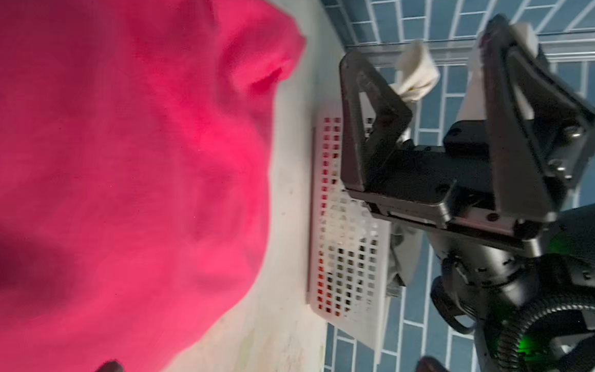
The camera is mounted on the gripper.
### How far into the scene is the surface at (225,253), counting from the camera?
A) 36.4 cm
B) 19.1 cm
B

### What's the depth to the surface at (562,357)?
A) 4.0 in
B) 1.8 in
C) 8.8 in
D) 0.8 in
C

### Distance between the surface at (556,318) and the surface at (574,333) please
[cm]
1.1 cm

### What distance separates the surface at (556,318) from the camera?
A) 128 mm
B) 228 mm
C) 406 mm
B

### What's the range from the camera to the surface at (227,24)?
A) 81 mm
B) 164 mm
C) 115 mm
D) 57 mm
B

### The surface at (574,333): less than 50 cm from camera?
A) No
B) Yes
B

